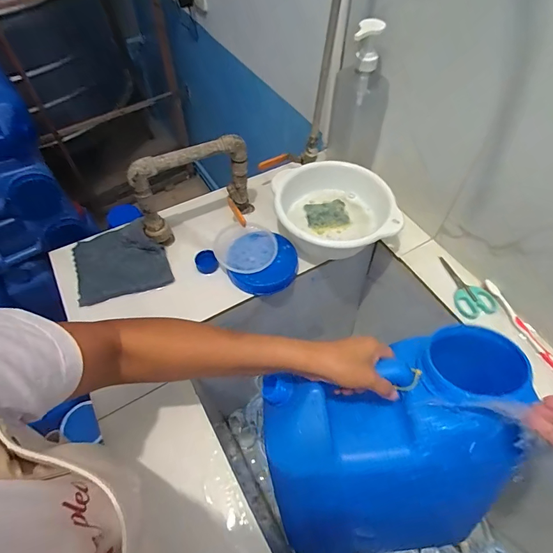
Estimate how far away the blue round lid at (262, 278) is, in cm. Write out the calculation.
Edges: (237, 287), (292, 245)
True size parallel to the image plane: about 12.0 cm
Apparent size = sqrt((292 - 237)^2 + (287 - 245)^2) = 69 px
Focal length: about 360 px
Depth = focal length * true size / apparent size = 360 * 12.0 / 69 = 62.6 cm
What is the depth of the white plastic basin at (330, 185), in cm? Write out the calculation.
Edges: (275, 211), (401, 211)
True size parallel to the image plane: about 22.6 cm
Apparent size = 401 - 275 = 126 px
Depth = focal length * true size / apparent size = 360 * 22.6 / 126 = 64.6 cm
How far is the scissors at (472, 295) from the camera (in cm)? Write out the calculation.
Edges: (441, 263), (498, 305)
True size parallel to the image plane: about 12.0 cm
Apparent size = sqrt((498 - 441)^2 + (305 - 263)^2) = 71 px
Depth = focal length * true size / apparent size = 360 * 12.0 / 71 = 60.8 cm
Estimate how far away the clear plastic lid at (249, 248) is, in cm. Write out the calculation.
Edges: (213, 248), (277, 248)
True size parallel to the image plane: about 11.2 cm
Apparent size = 277 - 213 = 64 px
Depth = focal length * true size / apparent size = 360 * 11.2 / 64 = 63.0 cm
